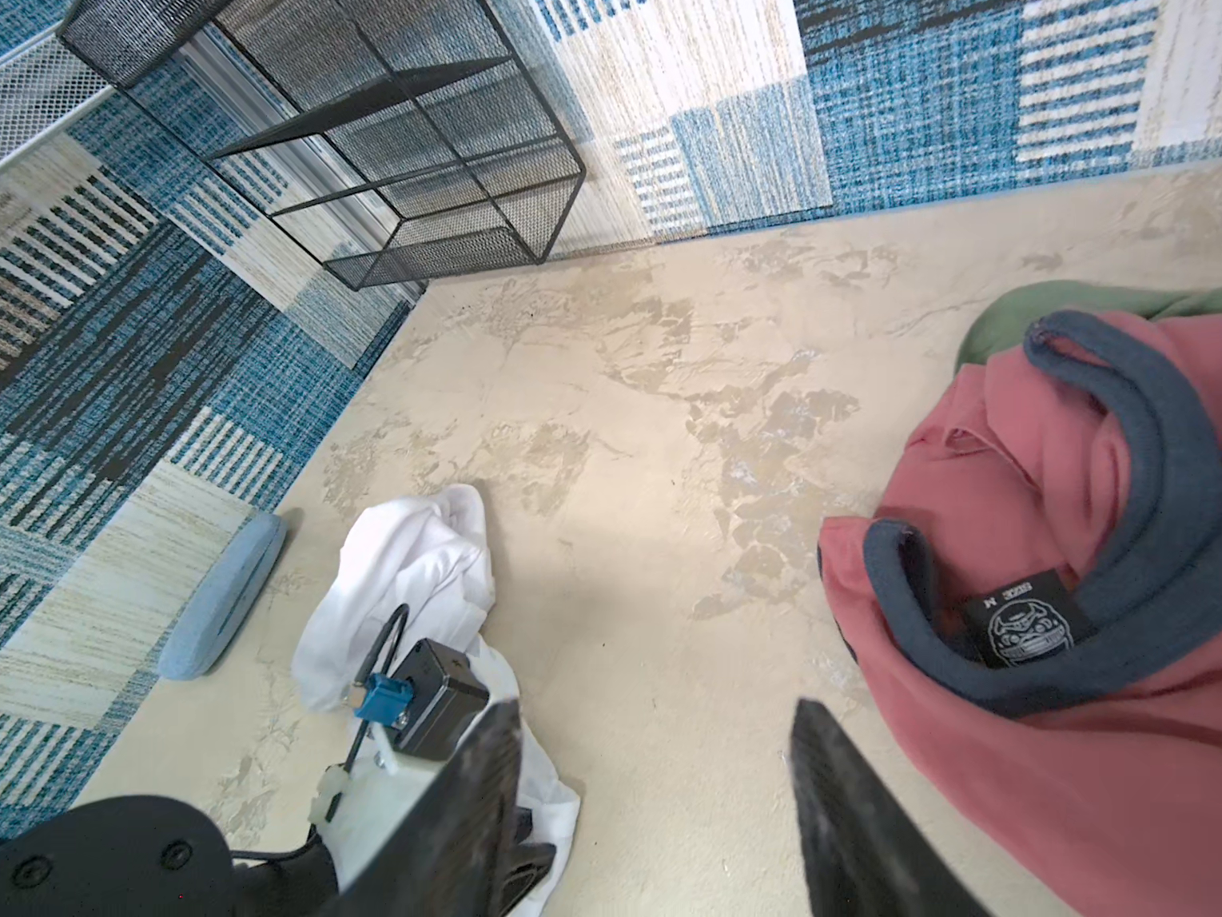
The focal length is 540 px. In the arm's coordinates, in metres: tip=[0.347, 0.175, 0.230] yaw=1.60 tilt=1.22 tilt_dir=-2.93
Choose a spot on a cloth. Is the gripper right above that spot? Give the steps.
Cloth: pixel (1194, 765)
Going straight down, the gripper lands at: (858, 849)
Offset right in the picture ~ 0.108 m
Offset up in the picture ~ 0.008 m
Picture right, in the arm's axes = (cos(yaw), sin(yaw)) = (cos(1.60), sin(1.60)) = (-0.029, 1.000)
Picture up, in the arm's axes = (-sin(yaw), cos(yaw)) = (-1.000, -0.029)
Move = offset right * picture right + offset up * picture up = 0.108 * (-0.029, 1.000) + 0.008 * (-1.000, -0.029) = (-0.011, 0.108) m
Target = tip + move = (0.347, 0.175) + (-0.011, 0.108) = (0.336, 0.283) m
Distance to move = sqrt((-0.011)**2 + 0.108**2) = 0.109 m
Lined up (within 0.02 m)? 0.109 >= 0.02, so no
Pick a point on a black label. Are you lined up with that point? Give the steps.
Black label: pixel (1028, 622)
Going straight down, the gripper lands at: (858, 849)
Offset right in the picture ~ 0.088 m
Offset up in the picture ~ 0.055 m
Picture right, in the arm's axes = (cos(yaw), sin(yaw)) = (cos(1.60), sin(1.60)) = (-0.029, 1.000)
Picture up, in the arm's axes = (-sin(yaw), cos(yaw)) = (-1.000, -0.029)
Move = offset right * picture right + offset up * picture up = 0.088 * (-0.029, 1.000) + 0.055 * (-1.000, -0.029) = (-0.058, 0.086) m
Target = tip + move = (0.347, 0.175) + (-0.058, 0.086) = (0.289, 0.261) m
Distance to move = sqrt((-0.058)**2 + 0.086**2) = 0.104 m
Lined up (within 0.02 m)? 0.104 >= 0.02, so no
